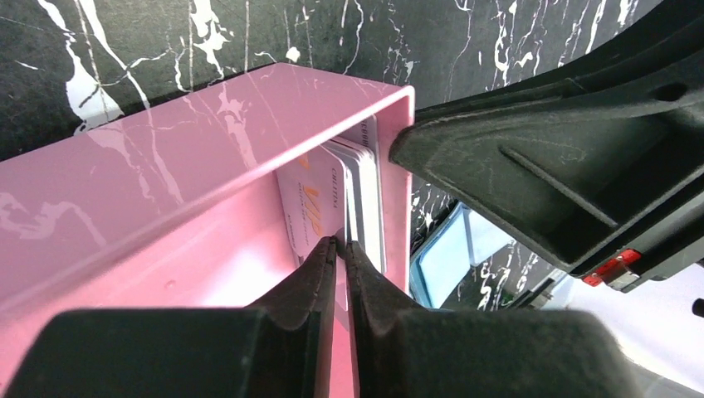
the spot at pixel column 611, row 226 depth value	0.121 metres
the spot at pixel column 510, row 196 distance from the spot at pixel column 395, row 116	0.052 metres
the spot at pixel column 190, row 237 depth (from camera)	0.160 metres
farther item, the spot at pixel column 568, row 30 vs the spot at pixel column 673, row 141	The spot at pixel column 568, row 30
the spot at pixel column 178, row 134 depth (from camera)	0.110 metres
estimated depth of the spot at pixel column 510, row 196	0.132 metres
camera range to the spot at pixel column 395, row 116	0.122 metres
